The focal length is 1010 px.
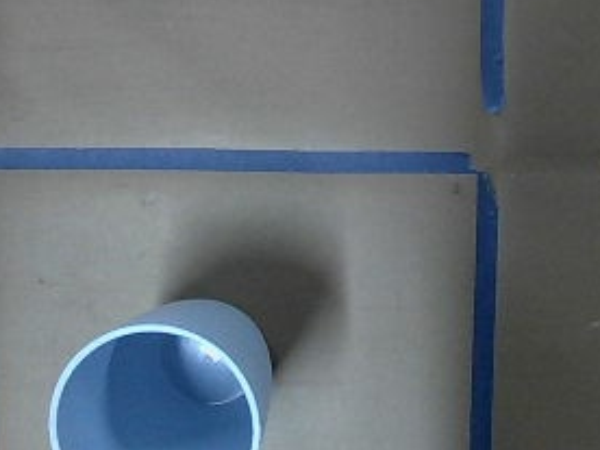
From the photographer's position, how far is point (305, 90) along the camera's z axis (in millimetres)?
457

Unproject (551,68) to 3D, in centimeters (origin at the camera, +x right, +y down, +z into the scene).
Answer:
(11.2, -7.0, 44.3)

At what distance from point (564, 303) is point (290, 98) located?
0.157 m

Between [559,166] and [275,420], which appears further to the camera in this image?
[275,420]

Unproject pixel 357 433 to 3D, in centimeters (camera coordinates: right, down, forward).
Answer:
(2.8, 9.9, 48.0)

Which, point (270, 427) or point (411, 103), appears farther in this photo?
point (270, 427)

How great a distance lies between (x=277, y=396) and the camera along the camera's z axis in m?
0.482

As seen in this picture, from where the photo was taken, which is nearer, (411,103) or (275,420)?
(411,103)

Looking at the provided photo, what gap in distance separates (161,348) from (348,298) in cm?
9.2

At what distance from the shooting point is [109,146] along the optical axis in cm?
47.2

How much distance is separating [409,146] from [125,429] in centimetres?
17.5

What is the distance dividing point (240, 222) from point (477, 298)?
0.379 feet

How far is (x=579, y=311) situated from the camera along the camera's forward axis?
18.03 inches

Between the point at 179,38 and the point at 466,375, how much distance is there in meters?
0.204

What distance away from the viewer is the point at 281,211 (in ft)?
1.534

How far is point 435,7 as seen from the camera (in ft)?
1.459

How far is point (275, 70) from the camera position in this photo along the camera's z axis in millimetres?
458

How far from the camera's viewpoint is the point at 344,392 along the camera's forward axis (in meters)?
0.478

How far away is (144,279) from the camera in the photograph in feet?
1.577

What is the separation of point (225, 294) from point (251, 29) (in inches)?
4.87

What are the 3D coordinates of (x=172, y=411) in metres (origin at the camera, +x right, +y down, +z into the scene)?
(-0.058, 0.086, 0.468)
